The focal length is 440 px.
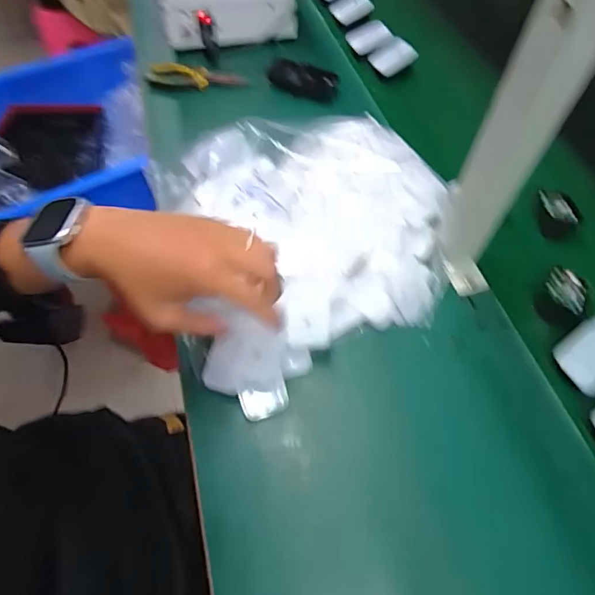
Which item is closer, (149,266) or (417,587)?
(149,266)

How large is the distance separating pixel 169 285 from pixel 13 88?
81.6 centimetres

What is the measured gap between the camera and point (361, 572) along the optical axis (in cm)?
39.4

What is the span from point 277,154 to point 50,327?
29.9cm

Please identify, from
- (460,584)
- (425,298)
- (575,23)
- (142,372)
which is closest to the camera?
(575,23)

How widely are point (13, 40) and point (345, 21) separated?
85.24 inches

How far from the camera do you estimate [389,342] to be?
0.458 m

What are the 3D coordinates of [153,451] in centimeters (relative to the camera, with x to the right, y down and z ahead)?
(-15.8, 16.4, 53.3)

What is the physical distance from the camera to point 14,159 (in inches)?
32.33

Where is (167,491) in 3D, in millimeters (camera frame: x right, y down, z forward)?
(-133, 196, 506)

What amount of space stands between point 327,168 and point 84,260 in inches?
10.85

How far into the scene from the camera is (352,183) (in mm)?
482

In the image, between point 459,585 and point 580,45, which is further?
point 459,585

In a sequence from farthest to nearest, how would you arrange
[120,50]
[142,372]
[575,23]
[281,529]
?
[142,372]
[120,50]
[281,529]
[575,23]

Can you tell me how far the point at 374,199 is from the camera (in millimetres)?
475

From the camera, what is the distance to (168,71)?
0.659 m

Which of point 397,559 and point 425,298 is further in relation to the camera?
point 425,298

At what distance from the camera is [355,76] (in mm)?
667

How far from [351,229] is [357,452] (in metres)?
0.218

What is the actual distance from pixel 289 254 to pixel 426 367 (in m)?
0.179

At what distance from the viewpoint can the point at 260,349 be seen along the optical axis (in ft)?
1.437

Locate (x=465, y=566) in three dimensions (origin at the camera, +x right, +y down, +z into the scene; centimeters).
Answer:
(13.6, 20.9, 37.9)

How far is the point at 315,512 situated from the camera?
1.363 ft
